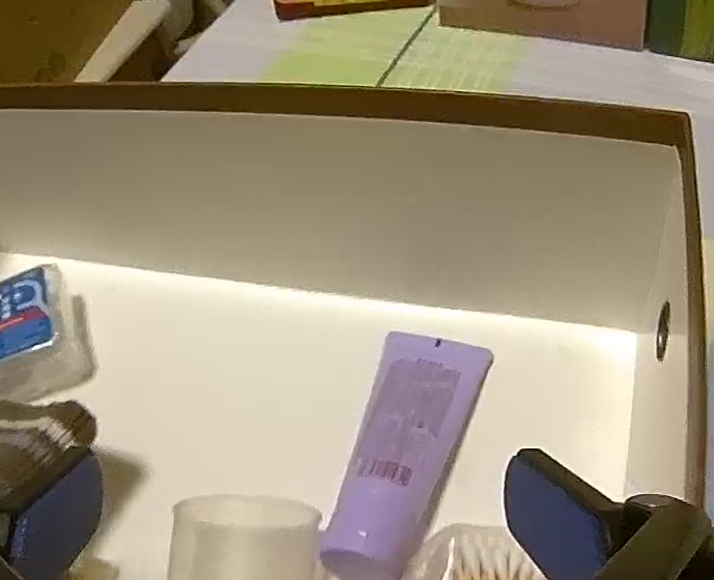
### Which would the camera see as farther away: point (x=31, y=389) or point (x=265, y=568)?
point (x=31, y=389)

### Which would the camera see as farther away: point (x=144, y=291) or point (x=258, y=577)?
point (x=144, y=291)

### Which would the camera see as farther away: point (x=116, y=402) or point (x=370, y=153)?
point (x=116, y=402)

